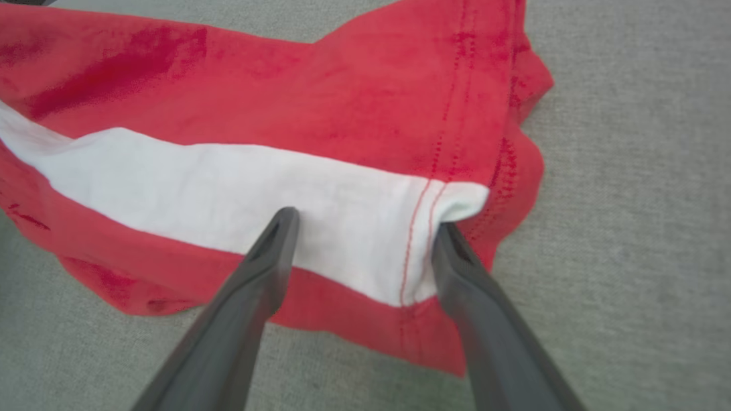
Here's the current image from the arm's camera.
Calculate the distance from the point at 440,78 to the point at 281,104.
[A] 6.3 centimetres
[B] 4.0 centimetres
[A] 6.3 centimetres
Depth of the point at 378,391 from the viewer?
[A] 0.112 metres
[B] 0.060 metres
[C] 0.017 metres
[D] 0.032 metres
[A] 0.112 metres
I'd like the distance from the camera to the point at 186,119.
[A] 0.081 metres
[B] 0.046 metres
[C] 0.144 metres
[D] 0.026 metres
[C] 0.144 metres
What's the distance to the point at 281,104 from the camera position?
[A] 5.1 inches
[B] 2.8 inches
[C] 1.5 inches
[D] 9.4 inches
[A] 5.1 inches
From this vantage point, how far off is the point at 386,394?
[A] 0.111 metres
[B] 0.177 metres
[A] 0.111 metres
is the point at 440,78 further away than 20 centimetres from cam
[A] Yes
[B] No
[B] No
